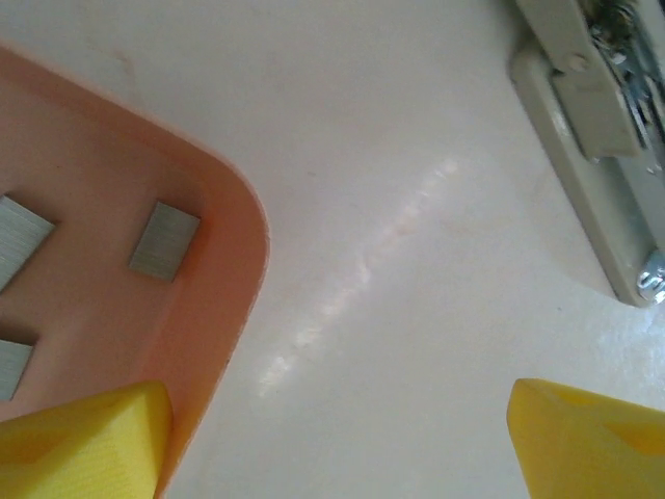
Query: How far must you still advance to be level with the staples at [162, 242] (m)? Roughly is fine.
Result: Around 0.03 m to go.
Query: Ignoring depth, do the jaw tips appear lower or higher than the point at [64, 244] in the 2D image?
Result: The jaw tips are lower in the 2D image.
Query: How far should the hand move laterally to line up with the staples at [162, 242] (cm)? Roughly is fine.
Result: Approximately 5 cm to the left.
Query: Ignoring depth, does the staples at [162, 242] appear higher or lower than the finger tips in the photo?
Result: In the photo, the staples at [162, 242] appears higher than the finger tips.
